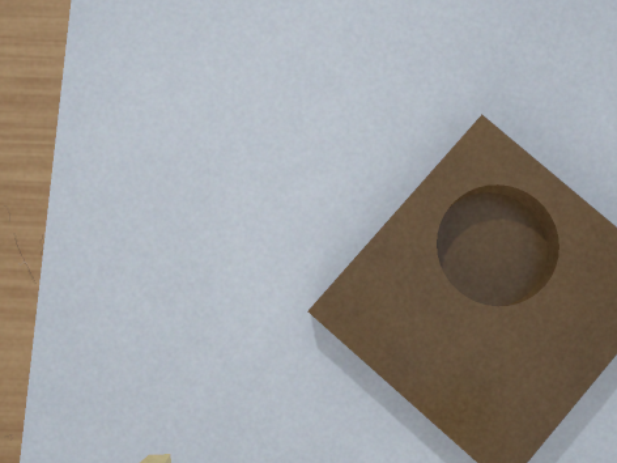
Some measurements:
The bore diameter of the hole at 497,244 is 4.7 cm.
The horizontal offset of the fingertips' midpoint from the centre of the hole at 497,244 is 7.6 cm.
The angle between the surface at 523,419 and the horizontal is 0 deg.
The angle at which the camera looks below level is 80 deg.
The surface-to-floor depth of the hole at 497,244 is 1.3 cm.
